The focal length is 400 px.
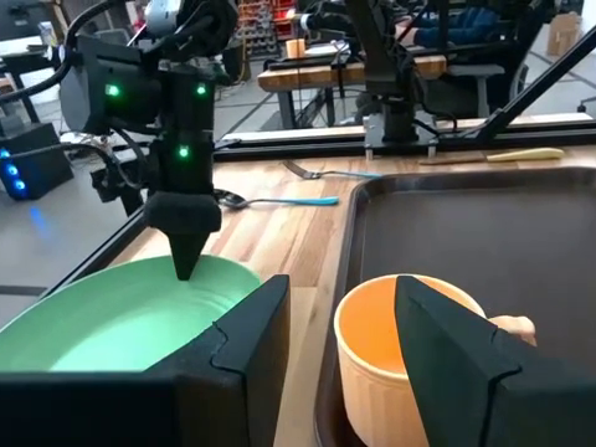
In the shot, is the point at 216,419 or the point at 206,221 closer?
the point at 216,419

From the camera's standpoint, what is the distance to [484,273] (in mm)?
396

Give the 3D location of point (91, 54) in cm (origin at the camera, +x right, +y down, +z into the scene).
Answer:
(-16.1, -13.2, 31.8)

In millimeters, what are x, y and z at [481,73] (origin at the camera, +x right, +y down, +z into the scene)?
(780, -636, 1682)

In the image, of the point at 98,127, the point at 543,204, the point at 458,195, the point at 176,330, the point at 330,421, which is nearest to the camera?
the point at 330,421

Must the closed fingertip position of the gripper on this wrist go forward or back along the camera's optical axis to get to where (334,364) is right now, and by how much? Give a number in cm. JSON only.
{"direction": "forward", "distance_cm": 20.3}

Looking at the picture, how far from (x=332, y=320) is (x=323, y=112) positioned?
2.68m

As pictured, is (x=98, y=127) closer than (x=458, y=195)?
Yes

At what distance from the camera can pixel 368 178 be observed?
639 millimetres

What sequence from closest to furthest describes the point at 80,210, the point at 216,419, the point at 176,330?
1. the point at 216,419
2. the point at 176,330
3. the point at 80,210

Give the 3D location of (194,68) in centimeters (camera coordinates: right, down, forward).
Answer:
(-9.8, -14.6, 38.4)

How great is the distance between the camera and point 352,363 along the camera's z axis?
209 millimetres

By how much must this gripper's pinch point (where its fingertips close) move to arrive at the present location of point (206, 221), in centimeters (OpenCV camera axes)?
(-9.2, -2.2, 23.9)

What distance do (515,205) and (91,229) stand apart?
8.727 feet

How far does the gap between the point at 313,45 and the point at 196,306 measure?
6.354 feet

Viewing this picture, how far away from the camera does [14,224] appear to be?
2882mm

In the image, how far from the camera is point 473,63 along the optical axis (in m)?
1.69

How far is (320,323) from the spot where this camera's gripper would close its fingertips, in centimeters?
27.4

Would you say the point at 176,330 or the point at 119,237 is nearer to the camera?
the point at 176,330

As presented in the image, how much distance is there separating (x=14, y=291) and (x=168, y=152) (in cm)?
223.8

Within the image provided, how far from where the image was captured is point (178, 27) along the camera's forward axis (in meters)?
0.35

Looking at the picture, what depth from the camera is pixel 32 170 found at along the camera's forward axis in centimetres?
322.6

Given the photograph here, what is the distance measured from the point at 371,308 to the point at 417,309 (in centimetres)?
18.4

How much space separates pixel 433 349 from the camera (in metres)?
0.08

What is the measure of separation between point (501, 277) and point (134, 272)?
0.38m

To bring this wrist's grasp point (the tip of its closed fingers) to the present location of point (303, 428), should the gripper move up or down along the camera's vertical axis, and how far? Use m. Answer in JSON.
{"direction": "down", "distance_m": 0.126}

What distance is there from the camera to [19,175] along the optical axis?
3.13 metres
